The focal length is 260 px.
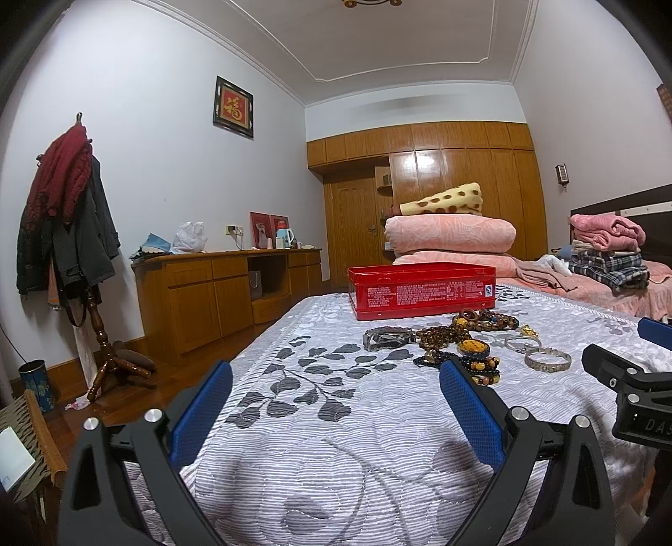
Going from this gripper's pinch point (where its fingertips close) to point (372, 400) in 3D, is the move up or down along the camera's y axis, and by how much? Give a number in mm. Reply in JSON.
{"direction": "down", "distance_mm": 43}

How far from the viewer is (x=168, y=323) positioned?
4.341 feet

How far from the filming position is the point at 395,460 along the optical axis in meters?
0.103

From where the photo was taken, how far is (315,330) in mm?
342

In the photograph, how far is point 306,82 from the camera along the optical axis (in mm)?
3030

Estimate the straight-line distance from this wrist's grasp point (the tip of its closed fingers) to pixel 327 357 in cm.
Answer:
12.1

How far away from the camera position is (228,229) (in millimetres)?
2337

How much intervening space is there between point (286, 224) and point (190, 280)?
78.27 inches

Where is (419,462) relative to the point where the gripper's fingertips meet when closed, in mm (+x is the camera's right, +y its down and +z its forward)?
(40, 50, -32)

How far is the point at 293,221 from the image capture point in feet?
11.248

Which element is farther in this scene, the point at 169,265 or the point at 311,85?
the point at 311,85

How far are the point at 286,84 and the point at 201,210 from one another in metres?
2.661

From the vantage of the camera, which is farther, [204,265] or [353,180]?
[353,180]

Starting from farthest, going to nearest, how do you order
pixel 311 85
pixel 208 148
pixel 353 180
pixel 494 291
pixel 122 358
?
1. pixel 353 180
2. pixel 311 85
3. pixel 208 148
4. pixel 122 358
5. pixel 494 291

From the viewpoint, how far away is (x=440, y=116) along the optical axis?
9.808 feet

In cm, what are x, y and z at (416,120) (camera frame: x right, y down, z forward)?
(118.7, -246.3, 313.8)

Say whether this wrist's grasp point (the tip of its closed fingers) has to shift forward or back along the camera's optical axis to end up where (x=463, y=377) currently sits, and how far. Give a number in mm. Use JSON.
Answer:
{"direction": "back", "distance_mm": 39}

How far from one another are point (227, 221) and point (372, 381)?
8.184ft

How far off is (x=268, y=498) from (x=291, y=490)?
1.2 centimetres

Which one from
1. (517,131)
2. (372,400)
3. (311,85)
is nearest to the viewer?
(372,400)

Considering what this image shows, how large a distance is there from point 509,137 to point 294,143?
3.249 metres

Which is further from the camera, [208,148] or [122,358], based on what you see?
[208,148]

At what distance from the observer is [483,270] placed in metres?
0.372

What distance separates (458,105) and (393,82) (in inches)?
41.26

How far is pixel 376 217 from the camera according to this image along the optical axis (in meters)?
3.983

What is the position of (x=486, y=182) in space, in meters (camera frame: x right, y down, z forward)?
(2.084, -1.432, 2.932)

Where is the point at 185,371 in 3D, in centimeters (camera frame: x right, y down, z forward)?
(-89.0, 50.0, 127.7)
